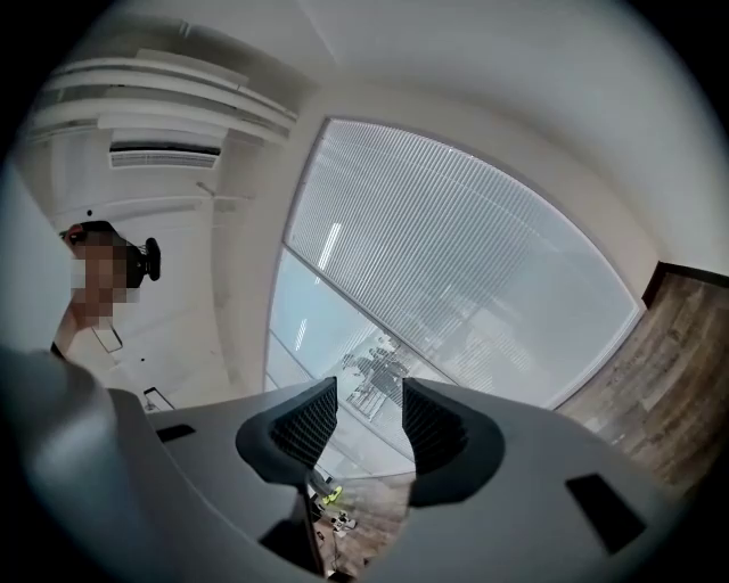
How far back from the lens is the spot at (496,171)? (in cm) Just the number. 56.8
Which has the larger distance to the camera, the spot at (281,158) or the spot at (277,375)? spot at (277,375)
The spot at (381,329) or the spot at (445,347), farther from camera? spot at (381,329)
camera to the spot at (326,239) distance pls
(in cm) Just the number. 108.7
